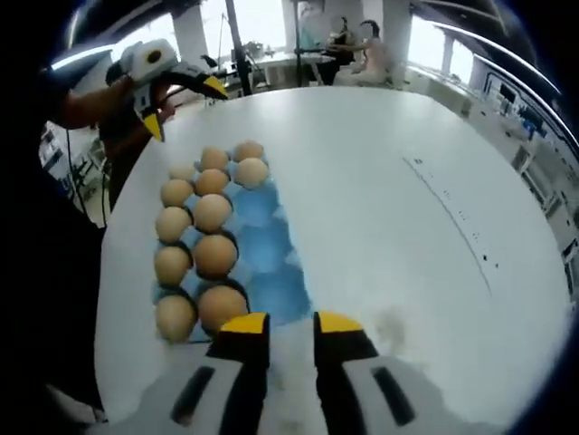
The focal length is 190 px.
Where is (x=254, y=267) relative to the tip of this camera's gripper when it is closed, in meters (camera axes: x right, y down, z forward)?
(-0.042, -0.019, 0.023)

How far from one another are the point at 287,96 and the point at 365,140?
0.325m

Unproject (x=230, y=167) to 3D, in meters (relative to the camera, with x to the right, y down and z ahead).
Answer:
(-0.077, -0.069, 0.222)

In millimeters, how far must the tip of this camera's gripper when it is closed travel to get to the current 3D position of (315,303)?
31

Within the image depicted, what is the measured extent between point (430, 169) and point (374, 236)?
19.7 cm

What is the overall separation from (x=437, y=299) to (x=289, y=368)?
156mm

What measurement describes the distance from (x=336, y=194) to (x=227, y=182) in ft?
0.429

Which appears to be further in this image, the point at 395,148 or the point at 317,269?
the point at 395,148

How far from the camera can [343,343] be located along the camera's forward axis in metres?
0.071

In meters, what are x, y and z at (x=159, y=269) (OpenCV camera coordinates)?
(-0.114, 0.041, 0.133)

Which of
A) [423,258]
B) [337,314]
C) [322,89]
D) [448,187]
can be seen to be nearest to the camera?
[337,314]

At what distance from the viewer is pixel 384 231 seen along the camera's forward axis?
0.633 feet

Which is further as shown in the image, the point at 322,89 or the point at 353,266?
the point at 322,89

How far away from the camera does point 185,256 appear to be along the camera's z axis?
0.148 meters

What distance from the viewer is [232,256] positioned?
14.5 cm

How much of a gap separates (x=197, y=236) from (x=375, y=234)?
181 millimetres

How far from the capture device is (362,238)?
190mm

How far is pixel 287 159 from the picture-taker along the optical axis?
27.7cm

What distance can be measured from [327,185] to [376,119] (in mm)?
281

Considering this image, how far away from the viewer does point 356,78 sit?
4.896ft

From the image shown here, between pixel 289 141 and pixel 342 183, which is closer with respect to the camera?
pixel 342 183

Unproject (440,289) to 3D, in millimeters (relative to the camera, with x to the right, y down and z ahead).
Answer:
(155, 70, 145)

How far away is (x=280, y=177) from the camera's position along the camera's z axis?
255mm

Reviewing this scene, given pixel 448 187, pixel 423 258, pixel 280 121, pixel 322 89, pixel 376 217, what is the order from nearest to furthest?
pixel 423 258, pixel 376 217, pixel 448 187, pixel 280 121, pixel 322 89

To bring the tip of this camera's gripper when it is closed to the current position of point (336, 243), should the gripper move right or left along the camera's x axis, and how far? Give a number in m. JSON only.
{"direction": "right", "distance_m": 0.035}

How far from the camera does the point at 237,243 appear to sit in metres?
0.159

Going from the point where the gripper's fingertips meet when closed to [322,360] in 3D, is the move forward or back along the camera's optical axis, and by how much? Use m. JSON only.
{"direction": "back", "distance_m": 0.065}
